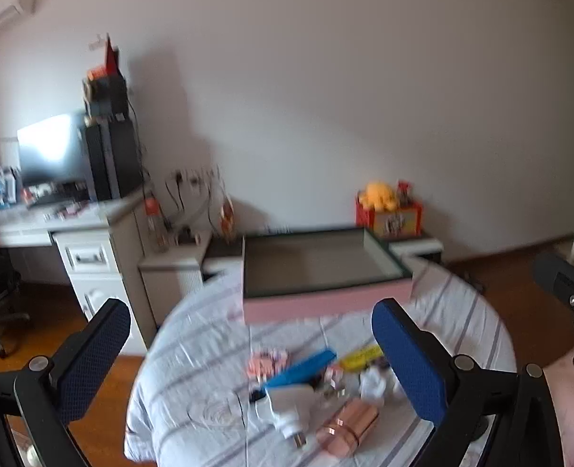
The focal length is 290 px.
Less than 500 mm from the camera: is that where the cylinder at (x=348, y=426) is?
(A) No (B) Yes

B

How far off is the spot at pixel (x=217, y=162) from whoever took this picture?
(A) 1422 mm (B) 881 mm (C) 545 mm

A

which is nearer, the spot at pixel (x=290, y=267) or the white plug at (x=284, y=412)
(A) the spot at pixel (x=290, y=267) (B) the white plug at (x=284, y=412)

B

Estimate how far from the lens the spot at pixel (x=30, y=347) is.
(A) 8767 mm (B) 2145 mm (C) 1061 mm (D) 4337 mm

C

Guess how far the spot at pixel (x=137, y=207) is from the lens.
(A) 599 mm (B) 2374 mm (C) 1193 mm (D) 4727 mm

C

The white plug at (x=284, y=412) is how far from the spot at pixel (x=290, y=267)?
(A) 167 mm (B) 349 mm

B

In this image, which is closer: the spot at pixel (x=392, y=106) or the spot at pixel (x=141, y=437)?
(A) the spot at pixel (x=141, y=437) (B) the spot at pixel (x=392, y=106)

A

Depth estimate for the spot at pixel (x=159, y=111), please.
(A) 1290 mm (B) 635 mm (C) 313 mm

A

